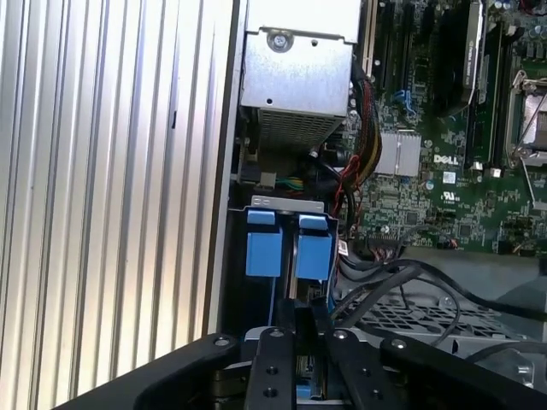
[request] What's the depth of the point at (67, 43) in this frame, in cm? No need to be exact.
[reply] Roughly 34 cm
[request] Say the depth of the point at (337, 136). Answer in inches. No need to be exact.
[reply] Roughly 13 in
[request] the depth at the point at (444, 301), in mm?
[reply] Roughly 359 mm
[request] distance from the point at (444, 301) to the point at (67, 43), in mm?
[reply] Roughly 475 mm
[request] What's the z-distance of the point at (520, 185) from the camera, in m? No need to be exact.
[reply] Roughly 0.36 m
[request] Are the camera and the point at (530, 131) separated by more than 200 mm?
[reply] Yes
